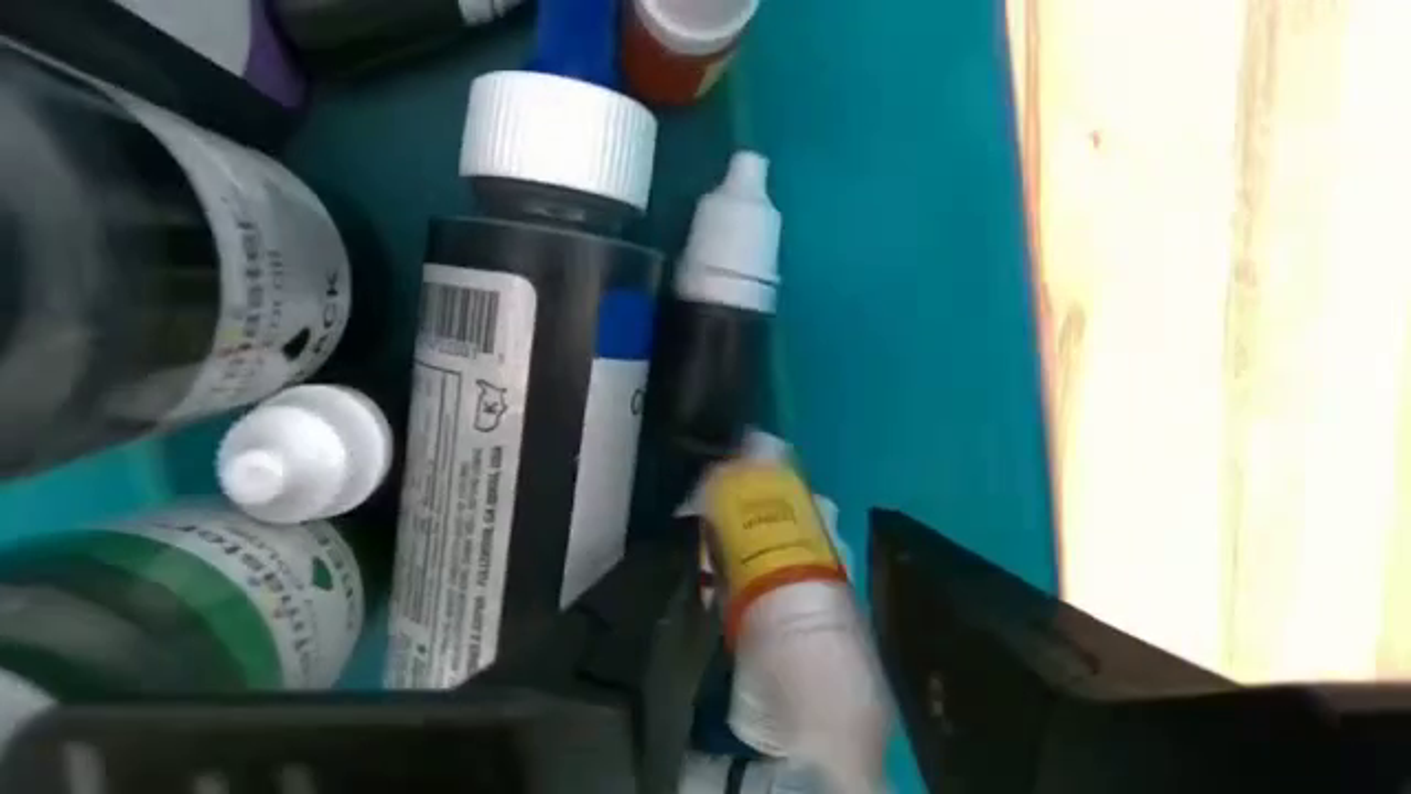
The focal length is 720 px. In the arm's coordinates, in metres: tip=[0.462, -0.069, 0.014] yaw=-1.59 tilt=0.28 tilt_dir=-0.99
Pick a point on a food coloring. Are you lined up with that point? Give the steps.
Food coloring: at (761, 541)
Going straight down, the gripper lands at: (777, 529)
Offset right in the picture: about -0.006 m
Offset up in the picture: about 0.004 m
Picture right, in the arm's axes = (cos(yaw), sin(yaw)) = (cos(-1.59), sin(-1.59)) = (-0.019, -1.000)
Picture up, in the arm's axes = (-sin(yaw), cos(yaw)) = (1.000, -0.019)
Move = offset right * picture right + offset up * picture up = -0.006 * (-0.019, -1.000) + 0.004 * (1.000, -0.019) = (0.004, 0.006) m
Goal = tip + move = (0.462, -0.069) + (0.004, 0.006) = (0.466, -0.063) m
Length of the move = sqrt(0.004^2 + 0.006^2) = 0.007 m
Lined up (within 0.02 m)? 0.007 < 0.02, so yes
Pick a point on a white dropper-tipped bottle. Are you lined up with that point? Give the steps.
White dropper-tipped bottle: at (305, 451)
Going straight down, the gripper lands at: (777, 529)
Offset right in the picture: about -0.062 m
Offset up in the picture: about 0.018 m
Picture right, in the arm's axes = (cos(yaw), sin(yaw)) = (cos(-1.59), sin(-1.59)) = (-0.019, -1.000)
Picture up, in the arm's axes = (-sin(yaw), cos(yaw)) = (1.000, -0.019)
Move = offset right * picture right + offset up * picture up = -0.062 * (-0.019, -1.000) + 0.018 * (1.000, -0.019) = (0.019, 0.062) m
Goal = tip + move = (0.462, -0.069) + (0.019, 0.062) = (0.481, -0.007) m
Length of the move = sqrt(0.019^2 + 0.062^2) = 0.065 m
Lined up (within 0.02 m)? 0.065 >= 0.02, so no
